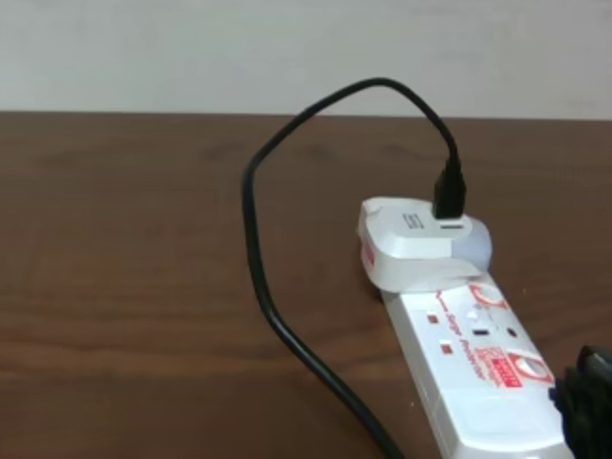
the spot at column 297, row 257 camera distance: 405 millimeters
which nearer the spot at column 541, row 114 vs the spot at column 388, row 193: The spot at column 388, row 193
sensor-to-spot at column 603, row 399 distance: 87 millimeters
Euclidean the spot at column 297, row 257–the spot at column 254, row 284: 43 millimeters
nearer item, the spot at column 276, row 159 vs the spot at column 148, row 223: The spot at column 148, row 223
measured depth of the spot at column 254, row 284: 374 millimeters
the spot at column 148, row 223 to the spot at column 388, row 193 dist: 190 millimeters
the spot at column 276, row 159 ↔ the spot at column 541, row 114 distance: 307 millimeters
